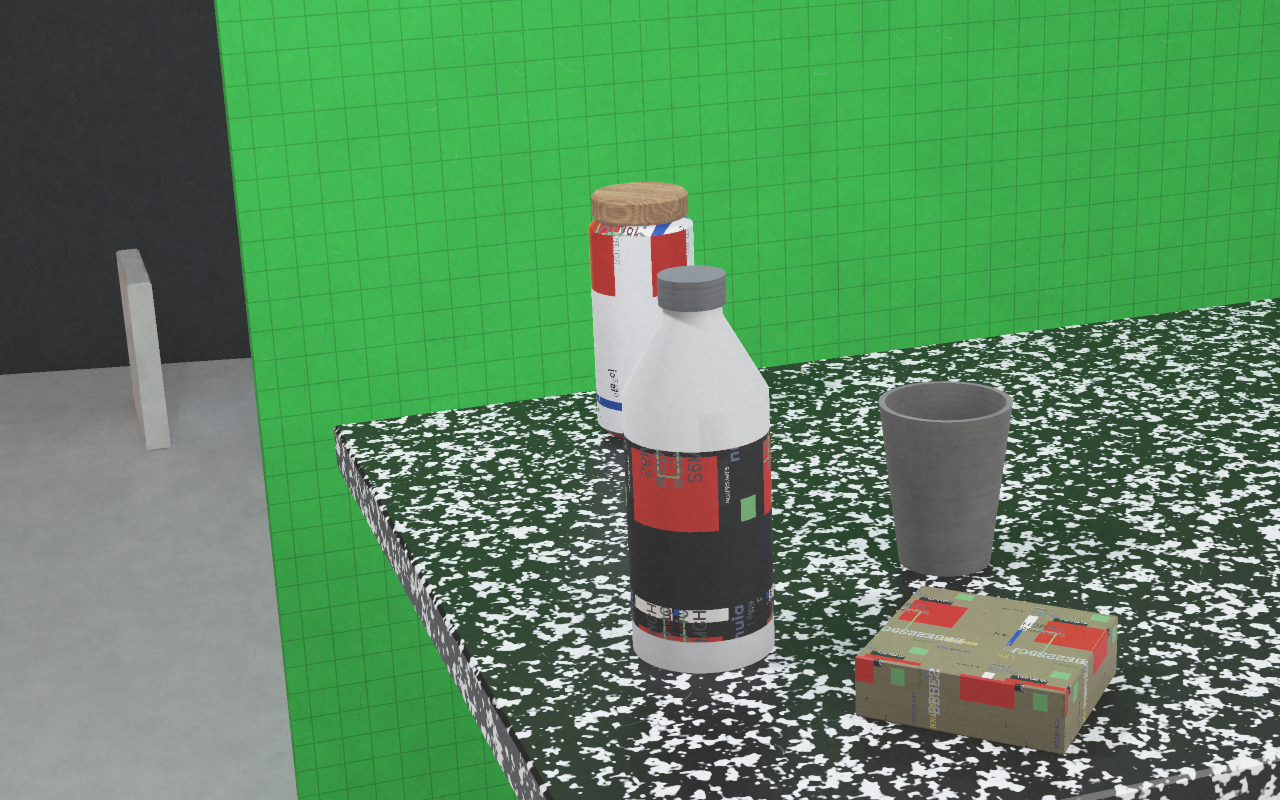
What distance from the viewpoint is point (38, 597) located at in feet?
8.874

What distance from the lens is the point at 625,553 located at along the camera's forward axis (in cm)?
102.8

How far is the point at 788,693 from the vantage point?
0.868 meters

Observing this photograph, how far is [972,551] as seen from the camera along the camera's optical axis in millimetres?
979

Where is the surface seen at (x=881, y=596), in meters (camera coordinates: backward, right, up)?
(-0.963, 0.116, -0.095)

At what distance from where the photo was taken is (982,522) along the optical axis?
0.976 meters

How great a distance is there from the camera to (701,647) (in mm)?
886

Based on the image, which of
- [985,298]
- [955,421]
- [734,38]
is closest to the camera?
[955,421]

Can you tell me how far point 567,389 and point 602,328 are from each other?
479 millimetres

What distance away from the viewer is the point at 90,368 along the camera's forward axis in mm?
3745

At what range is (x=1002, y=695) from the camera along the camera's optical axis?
809 mm

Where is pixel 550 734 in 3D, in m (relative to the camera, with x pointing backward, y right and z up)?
(-0.840, -0.038, -0.141)

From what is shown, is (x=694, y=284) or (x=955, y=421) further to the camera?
(x=955, y=421)

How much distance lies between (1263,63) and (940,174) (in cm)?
32.3

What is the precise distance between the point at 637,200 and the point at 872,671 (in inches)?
15.80

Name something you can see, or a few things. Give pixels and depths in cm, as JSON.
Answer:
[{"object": "box", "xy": [988, 668], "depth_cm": 81.9}, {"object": "cup", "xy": [945, 472], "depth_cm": 95.9}]

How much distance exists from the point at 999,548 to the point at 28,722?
1636mm

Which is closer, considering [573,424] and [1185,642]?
[1185,642]
